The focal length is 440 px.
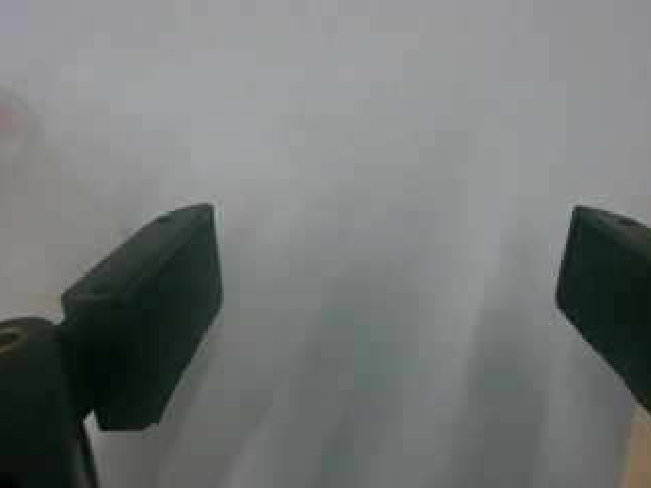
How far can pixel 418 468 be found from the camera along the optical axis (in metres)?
0.104

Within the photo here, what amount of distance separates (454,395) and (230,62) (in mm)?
149

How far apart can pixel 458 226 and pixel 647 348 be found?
2.58 inches

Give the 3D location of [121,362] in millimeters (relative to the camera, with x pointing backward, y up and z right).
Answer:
(-71, -19, -32)

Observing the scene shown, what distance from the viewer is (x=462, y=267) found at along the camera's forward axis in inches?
4.91

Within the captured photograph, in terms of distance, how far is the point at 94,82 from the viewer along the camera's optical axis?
18.4cm

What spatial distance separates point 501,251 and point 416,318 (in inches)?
1.27

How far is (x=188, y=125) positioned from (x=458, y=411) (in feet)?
0.438

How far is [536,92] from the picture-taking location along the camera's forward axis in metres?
0.149

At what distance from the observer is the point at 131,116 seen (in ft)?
0.566

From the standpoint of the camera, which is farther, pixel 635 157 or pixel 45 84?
pixel 45 84

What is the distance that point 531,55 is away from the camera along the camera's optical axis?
0.514ft

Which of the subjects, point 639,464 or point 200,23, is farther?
point 200,23

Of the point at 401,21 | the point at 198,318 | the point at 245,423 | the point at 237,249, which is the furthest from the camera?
the point at 401,21

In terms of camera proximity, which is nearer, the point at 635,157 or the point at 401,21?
the point at 635,157

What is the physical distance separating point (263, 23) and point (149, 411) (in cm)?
16.4

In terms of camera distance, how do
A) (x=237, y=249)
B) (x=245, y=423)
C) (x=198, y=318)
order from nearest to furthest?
(x=198, y=318) < (x=245, y=423) < (x=237, y=249)

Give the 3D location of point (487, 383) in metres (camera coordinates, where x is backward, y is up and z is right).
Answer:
(-0.110, -0.036, 0.042)

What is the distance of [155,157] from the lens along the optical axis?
0.531 ft

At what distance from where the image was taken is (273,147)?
0.156m

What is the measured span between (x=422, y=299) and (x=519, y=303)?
2.7 centimetres

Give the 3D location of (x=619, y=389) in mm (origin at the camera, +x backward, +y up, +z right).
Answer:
(-104, -36, 73)

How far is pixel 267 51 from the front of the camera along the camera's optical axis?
178mm
